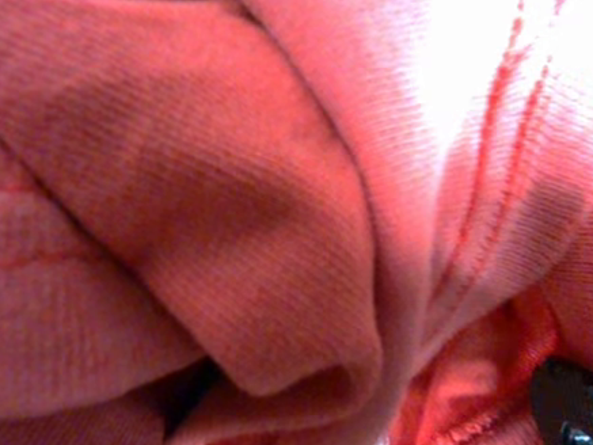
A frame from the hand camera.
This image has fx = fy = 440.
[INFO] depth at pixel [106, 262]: 5.9 cm.
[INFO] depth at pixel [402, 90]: 6.2 cm.
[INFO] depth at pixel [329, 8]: 6.1 cm.
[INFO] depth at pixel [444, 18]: 6.4 cm.
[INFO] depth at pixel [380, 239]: 6.4 cm.
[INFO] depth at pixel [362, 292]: 6.1 cm.
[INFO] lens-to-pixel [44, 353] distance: 5.6 cm.
